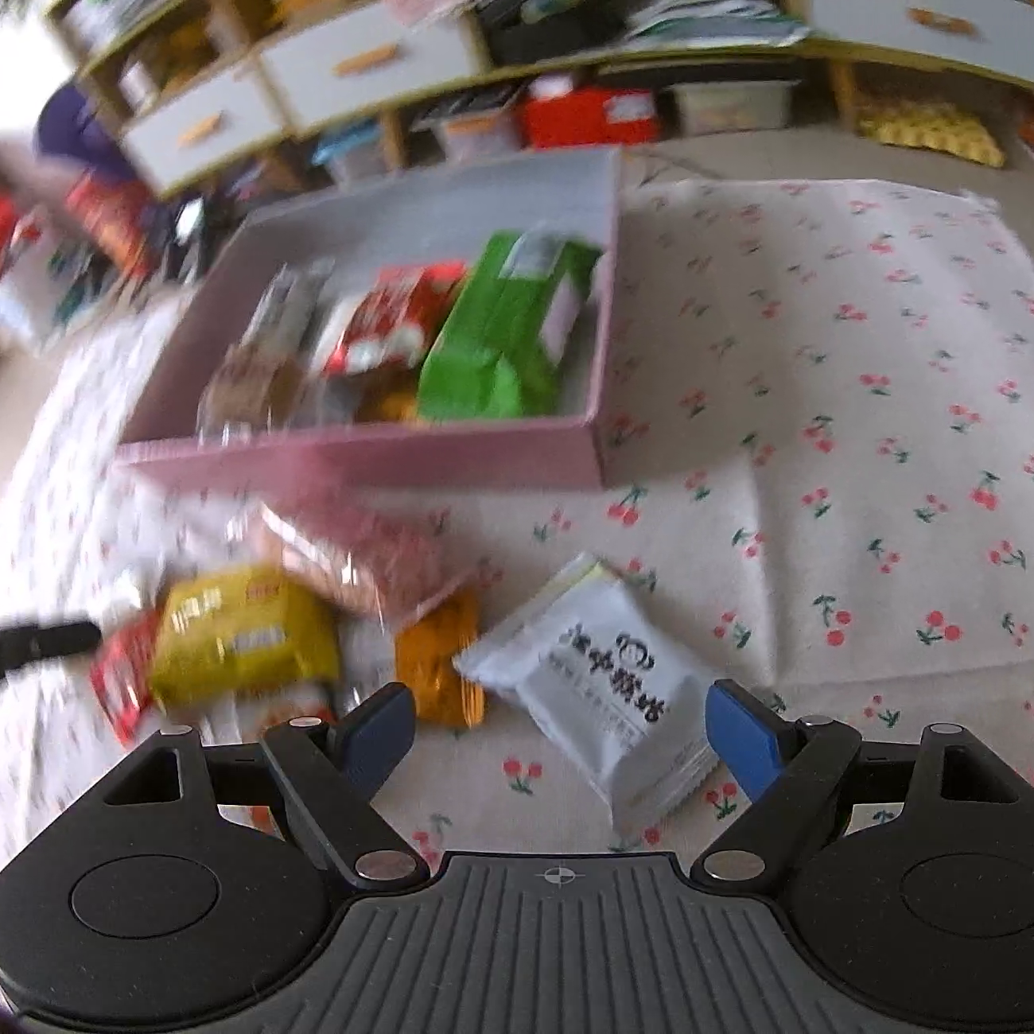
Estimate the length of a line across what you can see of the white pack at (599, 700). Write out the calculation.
Actual size ≈ 4.9 cm
Opposite edges: (554, 745), (667, 635)
Size in pixels = sqrt((667 - 554)^2 + (745 - 635)^2) = 158 px
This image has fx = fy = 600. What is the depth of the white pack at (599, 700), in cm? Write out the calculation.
Distance = focal length * actual size / size in pixels = 600 * 4.9 / 158 = 18.6 cm
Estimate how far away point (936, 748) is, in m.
0.07
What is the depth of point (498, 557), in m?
0.22
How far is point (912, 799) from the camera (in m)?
0.06
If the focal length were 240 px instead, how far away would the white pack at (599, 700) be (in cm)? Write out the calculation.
Distance = focal length * actual size / size in pixels = 240 * 4.9 / 158 = 7.4 cm
